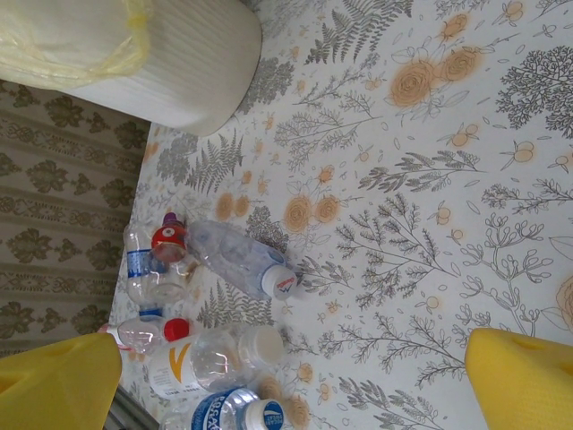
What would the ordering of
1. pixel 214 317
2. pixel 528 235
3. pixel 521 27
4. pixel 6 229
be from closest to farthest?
pixel 528 235, pixel 521 27, pixel 214 317, pixel 6 229

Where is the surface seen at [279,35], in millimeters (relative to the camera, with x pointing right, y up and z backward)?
(-13, 252, -489)

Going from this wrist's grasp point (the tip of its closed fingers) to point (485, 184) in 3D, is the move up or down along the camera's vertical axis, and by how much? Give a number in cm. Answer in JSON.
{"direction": "up", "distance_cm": 5.8}

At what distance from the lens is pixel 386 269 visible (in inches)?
11.75

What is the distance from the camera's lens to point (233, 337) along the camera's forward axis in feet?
1.163

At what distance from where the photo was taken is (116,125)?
0.799 meters

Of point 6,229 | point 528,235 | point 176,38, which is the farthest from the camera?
point 6,229

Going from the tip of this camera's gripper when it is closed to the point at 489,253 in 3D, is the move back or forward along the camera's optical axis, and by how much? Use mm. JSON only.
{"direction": "forward", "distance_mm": 151}

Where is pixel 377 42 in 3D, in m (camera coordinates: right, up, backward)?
(0.091, 0.177, -0.358)

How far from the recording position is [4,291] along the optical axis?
64.5cm

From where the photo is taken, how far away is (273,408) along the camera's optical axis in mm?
314

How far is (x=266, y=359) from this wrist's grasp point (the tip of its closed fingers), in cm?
25.4

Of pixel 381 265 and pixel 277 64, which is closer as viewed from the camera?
pixel 381 265

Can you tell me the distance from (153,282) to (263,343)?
0.235 meters

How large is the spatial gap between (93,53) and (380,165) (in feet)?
1.082

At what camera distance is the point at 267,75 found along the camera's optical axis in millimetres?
490

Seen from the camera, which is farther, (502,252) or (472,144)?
(472,144)

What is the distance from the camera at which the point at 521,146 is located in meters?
0.244

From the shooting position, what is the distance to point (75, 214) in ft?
2.407

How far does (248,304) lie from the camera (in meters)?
0.416

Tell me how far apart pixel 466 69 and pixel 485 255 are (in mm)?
154

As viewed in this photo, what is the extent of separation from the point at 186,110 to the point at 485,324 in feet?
1.462

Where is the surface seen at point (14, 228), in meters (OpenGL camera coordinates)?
(-0.525, -0.027, -0.661)

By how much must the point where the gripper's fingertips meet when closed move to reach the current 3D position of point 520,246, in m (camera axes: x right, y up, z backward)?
(0.154, 0.014, -0.138)

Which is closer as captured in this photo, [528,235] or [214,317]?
[528,235]

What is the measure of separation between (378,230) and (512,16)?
0.197 metres

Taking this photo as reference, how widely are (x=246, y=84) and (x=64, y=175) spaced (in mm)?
472
